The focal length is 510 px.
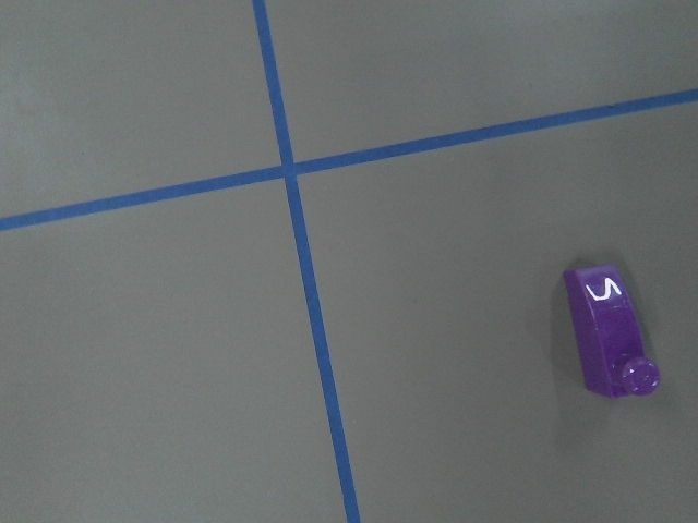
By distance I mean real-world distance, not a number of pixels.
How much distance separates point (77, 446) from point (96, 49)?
0.990 feet

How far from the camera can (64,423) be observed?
377mm

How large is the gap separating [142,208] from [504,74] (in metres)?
0.299

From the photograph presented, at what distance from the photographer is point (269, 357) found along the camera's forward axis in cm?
38.3

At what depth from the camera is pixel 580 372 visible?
0.388 m

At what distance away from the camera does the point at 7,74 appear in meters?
0.388

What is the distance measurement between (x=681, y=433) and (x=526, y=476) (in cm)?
12.5

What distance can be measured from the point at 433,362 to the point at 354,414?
0.234 ft

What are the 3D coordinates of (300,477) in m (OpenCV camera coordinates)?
(-0.037, 0.160, 0.379)

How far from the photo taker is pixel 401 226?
1.280 feet

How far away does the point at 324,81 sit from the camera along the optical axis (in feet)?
1.292

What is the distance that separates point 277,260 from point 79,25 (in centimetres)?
23.9

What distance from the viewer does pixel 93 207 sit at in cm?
38.4

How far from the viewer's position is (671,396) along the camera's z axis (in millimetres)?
389

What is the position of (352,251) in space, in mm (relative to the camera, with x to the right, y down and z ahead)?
(2, -10, 388)

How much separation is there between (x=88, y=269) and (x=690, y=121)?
18.97 inches

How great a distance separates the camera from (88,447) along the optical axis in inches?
14.82

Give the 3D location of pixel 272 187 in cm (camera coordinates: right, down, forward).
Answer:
(-5.9, -5.9, 38.9)
